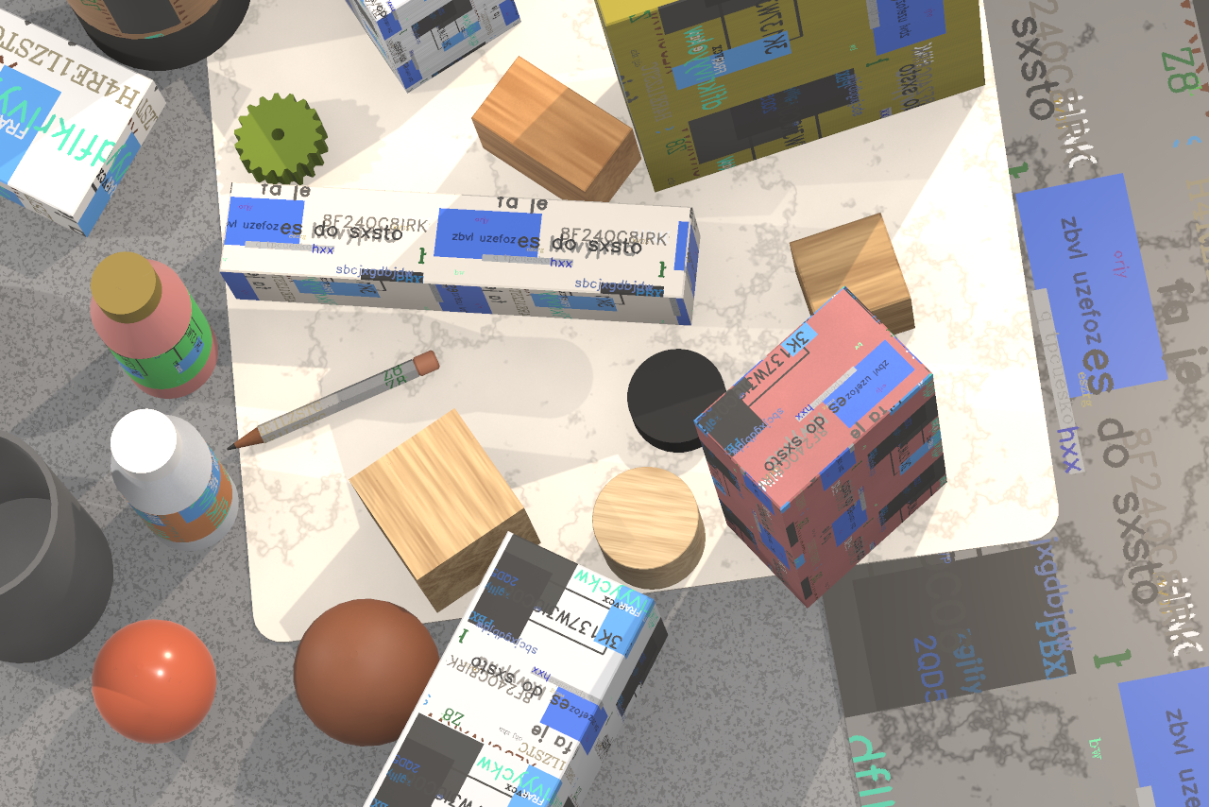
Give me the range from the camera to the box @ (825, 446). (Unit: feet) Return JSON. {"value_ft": 5.7}
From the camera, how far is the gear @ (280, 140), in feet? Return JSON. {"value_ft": 6.4}
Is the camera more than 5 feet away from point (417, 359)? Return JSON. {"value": true}
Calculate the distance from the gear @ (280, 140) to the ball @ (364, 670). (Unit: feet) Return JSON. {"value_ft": 0.9}
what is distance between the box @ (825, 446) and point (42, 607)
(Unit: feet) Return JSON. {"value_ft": 1.2}
